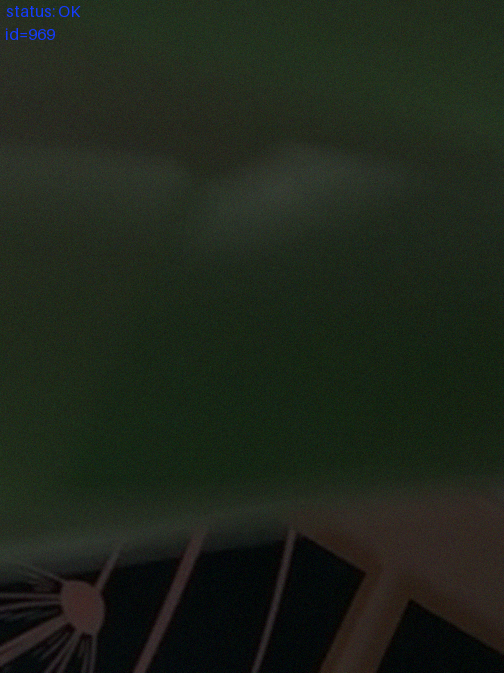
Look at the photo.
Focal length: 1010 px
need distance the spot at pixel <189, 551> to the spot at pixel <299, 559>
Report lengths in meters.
0.090 meters
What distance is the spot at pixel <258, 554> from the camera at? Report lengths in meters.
0.791 meters
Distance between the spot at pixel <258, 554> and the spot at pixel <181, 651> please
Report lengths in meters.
0.097 meters
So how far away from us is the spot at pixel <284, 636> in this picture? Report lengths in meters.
0.780 meters
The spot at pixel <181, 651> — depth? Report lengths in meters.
0.752 meters
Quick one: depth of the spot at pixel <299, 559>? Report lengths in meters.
0.800 meters
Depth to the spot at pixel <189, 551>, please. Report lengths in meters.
0.774 meters
